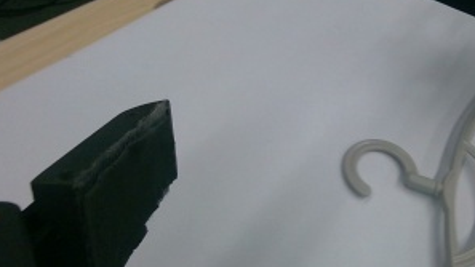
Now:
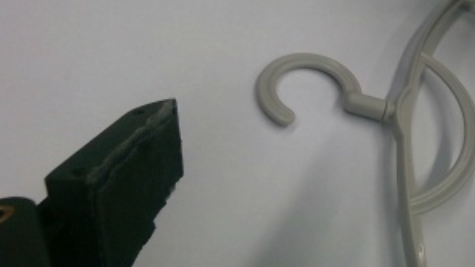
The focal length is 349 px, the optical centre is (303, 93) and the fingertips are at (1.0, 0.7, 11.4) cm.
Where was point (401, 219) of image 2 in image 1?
out of view
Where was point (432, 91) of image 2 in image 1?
[471, 174]
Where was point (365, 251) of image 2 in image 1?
out of view
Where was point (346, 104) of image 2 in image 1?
[407, 182]
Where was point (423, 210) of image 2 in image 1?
[463, 265]
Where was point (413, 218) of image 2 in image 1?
out of view
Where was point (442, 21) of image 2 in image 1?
out of view
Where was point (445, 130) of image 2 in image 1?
out of view
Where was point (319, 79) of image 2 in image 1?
[387, 161]
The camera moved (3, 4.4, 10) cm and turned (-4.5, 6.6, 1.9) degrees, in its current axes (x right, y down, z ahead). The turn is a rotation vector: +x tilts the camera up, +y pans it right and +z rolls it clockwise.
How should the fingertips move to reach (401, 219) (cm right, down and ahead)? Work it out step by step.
Match in image 1: out of view, so can't triangulate
Estimated depth ~ 17.8 cm
Right of the camera = (x - centre x) * depth / focal length = (401 - 303) * 17.8 / 349 = 5.0 cm
Down from the camera = (y - centre y) * depth / focal length = (219 - 93) * 17.8 / 349 = 6.4 cm
Offset = (right, down, depth) - fingertips = (5.0, 6.4, 17.8) - (1.0, 0.7, 11.4) = (4.0, 5.7, 6.4) cm
Between the fingers? no
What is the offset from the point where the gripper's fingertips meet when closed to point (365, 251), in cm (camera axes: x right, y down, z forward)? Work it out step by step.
Match in image 1: out of view, so can't triangulate
Estimated depth ~ 17.0 cm
Right of the camera = (x - centre x) * depth / focal length = (365 - 303) * 17.0 / 349 = 3.0 cm
Down from the camera = (y - centre y) * depth / focal length = (251 - 93) * 17.0 / 349 = 7.7 cm
Offset = (right, down, depth) - fingertips = (3.0, 7.7, 17.0) - (1.0, 0.7, 11.4) = (2.0, 7.0, 5.6) cm
Between the fingers? no
